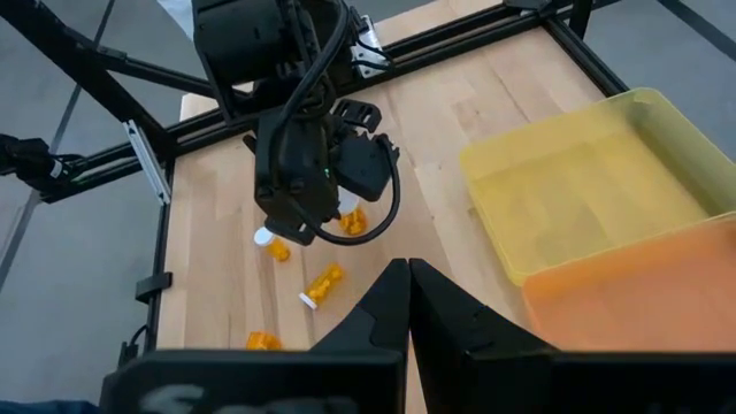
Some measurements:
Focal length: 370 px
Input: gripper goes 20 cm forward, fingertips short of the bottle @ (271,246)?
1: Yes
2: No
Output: 1
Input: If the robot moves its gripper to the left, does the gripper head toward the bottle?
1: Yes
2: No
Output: 1
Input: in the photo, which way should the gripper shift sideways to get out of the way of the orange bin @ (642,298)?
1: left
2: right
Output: 1
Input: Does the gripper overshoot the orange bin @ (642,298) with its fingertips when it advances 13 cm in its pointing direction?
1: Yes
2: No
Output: 2
